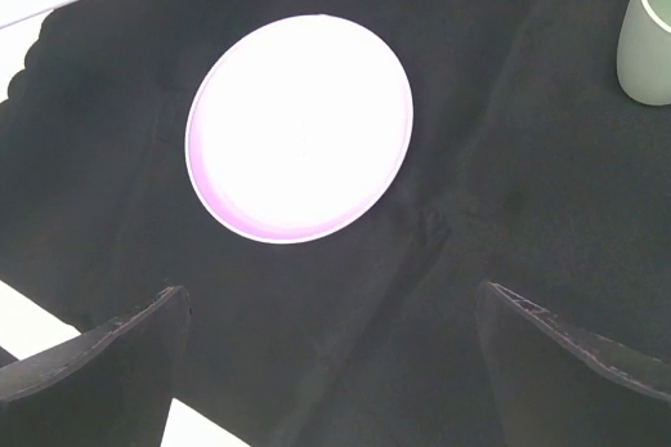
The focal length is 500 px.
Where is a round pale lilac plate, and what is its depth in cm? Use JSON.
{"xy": [298, 135], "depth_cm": 43.1}
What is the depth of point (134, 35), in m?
0.515
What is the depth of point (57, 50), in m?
0.544
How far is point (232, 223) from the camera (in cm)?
40.9
